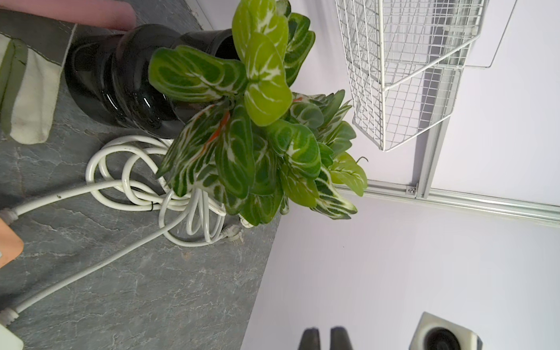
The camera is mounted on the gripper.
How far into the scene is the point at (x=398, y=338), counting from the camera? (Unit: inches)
About 23.8 inches.
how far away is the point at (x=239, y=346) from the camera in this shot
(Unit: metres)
About 0.651 metres.
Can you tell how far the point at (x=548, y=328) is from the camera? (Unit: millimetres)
About 509 millimetres.
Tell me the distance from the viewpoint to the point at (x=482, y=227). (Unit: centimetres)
About 64.0 centimetres.
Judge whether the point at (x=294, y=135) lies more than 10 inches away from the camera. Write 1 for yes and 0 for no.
0
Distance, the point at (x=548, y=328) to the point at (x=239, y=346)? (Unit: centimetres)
About 71.8 centimetres.
